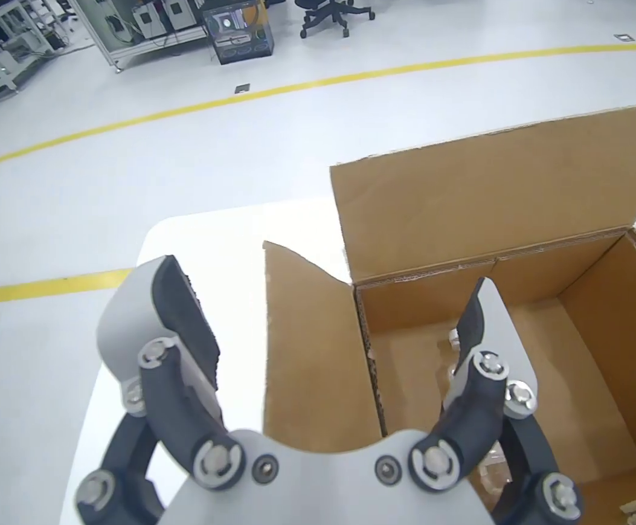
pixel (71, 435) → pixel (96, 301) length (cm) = 57
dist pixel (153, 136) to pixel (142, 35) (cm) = 154
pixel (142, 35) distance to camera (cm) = 270
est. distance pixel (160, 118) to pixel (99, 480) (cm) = 265
